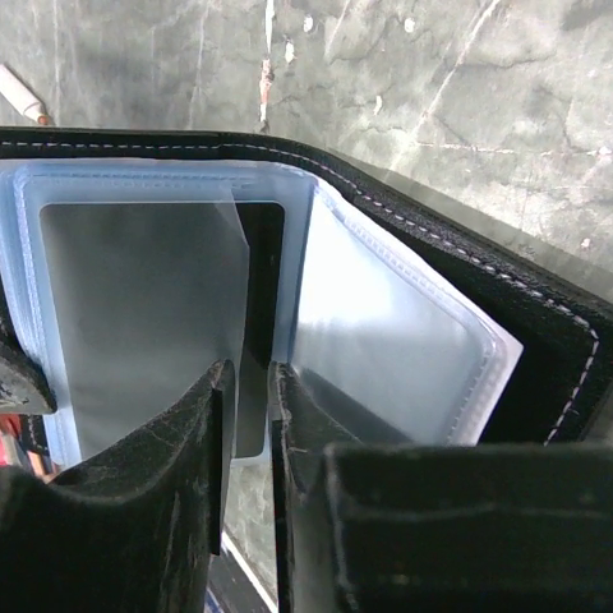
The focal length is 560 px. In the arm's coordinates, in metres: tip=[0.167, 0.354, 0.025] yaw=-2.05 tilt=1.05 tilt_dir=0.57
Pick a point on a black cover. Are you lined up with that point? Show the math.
Black cover: at (568, 328)
Going straight down, the gripper lands at: (251, 373)
Error right in the picture ≈ 0.074 m
Error up in the picture ≈ 0.041 m
Picture right, in the arm's axes = (cos(yaw), sin(yaw)) = (cos(-2.05), sin(-2.05)) = (-0.461, -0.887)
Picture up, in the arm's axes = (-sin(yaw), cos(yaw)) = (0.887, -0.461)
Move = error right × picture right + error up × picture up = 0.074 × (-0.461, -0.887) + 0.041 × (0.887, -0.461) = (0.002, -0.085) m
Target = tip + move = (0.167, 0.354) + (0.002, -0.085) = (0.169, 0.269) m
Distance to move = √(0.002² + (-0.085)²) = 0.085 m
Lined up (within 0.02 m)? 0.085 ≥ 0.02, so no
